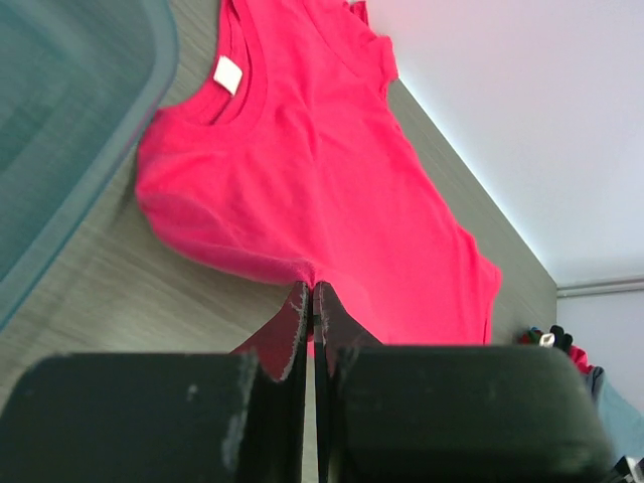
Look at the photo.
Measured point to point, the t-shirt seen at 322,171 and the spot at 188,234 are 18.5 cm apart.
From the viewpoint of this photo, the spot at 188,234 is 29.7 cm away.
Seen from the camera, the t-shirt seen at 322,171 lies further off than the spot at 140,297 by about 14.3 cm.
